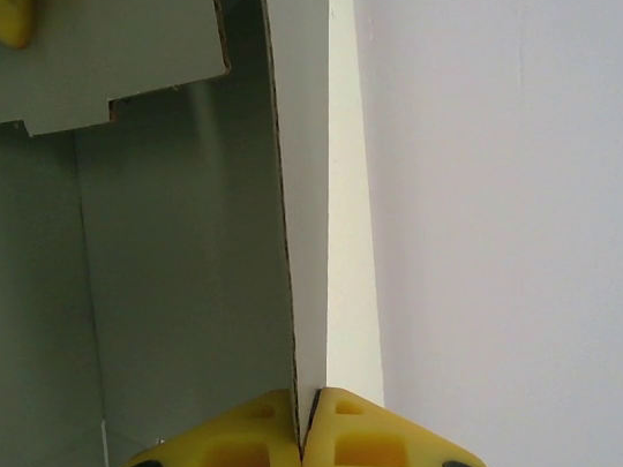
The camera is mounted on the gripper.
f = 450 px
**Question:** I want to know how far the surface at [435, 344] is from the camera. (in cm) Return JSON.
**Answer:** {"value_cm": 43.7}

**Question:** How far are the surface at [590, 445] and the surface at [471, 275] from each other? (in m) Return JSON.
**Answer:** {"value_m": 0.176}

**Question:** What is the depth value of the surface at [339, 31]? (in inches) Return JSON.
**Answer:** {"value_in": 13.7}

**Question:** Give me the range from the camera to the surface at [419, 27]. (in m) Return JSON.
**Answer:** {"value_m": 0.369}

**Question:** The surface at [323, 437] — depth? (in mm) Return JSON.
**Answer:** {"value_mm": 70}

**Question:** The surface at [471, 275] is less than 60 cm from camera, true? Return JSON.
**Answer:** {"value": true}

